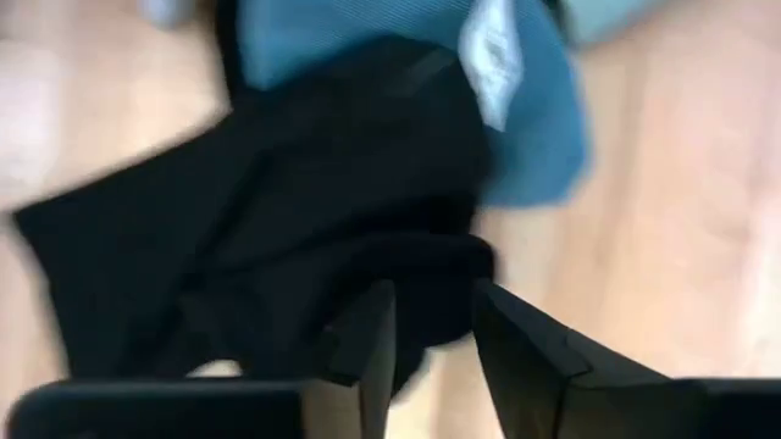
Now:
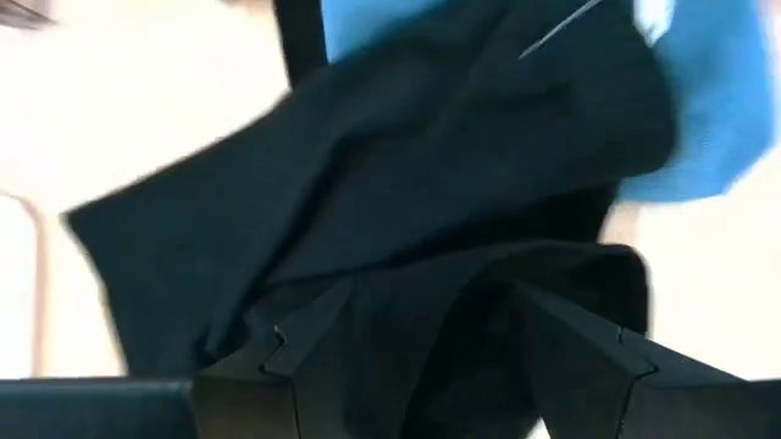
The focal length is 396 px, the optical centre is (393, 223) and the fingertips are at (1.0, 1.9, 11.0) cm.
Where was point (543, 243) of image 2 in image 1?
[411, 238]
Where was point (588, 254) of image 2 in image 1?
[450, 245]
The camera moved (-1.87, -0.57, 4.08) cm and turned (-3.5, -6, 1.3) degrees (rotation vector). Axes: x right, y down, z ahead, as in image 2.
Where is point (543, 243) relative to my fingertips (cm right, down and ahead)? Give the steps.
Match in image 1: (411, 238)
Lens distortion: small
Corrected for the turn = (411, 238) rotated by (3.5, 6, -1.3) degrees = (453, 213)
Disparity in x = 453 - 543 = -90 px
Pixels from centre = 453 - 393 = 60 px
Depth = (focal length * move right - pixels from centre * move ahead) / disparity = (396 * (-1.87) - 60 * 4.08) / (-90) = (-740.52 - 244.8) / (-90) = -985.32 / (-90) = 10.9 cm
Right of the camera = (x - centre x) * depth / focal length = (543 - 393) * 10.9 / 396 = 4.1 cm
Down from the camera = (y - centre y) * depth / focal length = (243 - 223) * 10.9 / 396 = 0.6 cm
From the fingertips = (right, down, depth) - fingertips = (4.1, 0.6, 10.9) - (1.0, 1.9, 11.0) = (3.1, -1.3, -0.1) cm
Would closing now pinch that exact spot? maybe
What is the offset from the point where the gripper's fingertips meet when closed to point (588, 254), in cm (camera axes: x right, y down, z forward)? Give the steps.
Match in image 1: (450, 245)
Lens distortion: small
Corrected for the turn = (450, 245) rotated by (3.5, 6, -1.3) degrees = (493, 219)
Disparity in x = 493 - 588 = -95 px
Pixels from centre = 493 - 393 = 100 px
Depth = (focal length * move right - pixels from centre * move ahead) / disparity = (396 * (-1.87) - 100 * 4.08) / (-95) = (-740.52 - 408) / (-95) = -1148.52 / (-95) = 12.1 cm
Right of the camera = (x - centre x) * depth / focal length = (588 - 393) * 12.1 / 396 = 6.0 cm
Down from the camera = (y - centre y) * depth / focal length = (254 - 223) * 12.1 / 396 = 0.9 cm
From the fingertips = (right, down, depth) - fingertips = (6.0, 0.9, 12.1) - (1.0, 1.9, 11.0) = (5.0, -1.0, 1.1) cm
Would closing now pinch that exact spot? maybe
